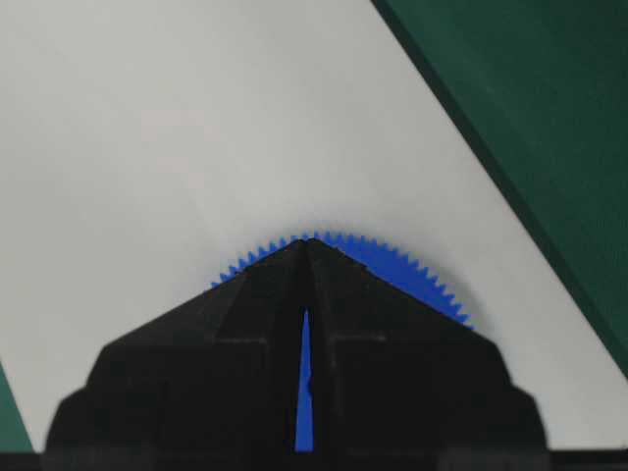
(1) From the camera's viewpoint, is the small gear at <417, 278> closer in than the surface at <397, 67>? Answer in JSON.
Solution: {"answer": true}
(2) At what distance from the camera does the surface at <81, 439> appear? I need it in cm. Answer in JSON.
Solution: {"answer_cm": 6.5}
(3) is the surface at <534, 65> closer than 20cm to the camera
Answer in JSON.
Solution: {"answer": false}
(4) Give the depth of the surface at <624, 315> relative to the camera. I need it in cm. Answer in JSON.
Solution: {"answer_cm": 26.2}
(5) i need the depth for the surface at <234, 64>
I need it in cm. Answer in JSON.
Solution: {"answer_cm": 31.5}
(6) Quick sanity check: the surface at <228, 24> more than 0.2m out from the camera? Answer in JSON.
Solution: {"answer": true}
